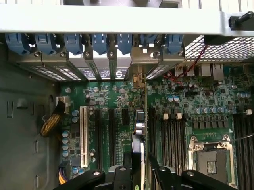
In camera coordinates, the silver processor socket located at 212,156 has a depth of 9.7 inches.
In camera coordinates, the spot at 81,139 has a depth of 8.8 inches.
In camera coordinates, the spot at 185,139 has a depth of 9.7 inches.
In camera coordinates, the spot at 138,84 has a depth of 6.8 inches.
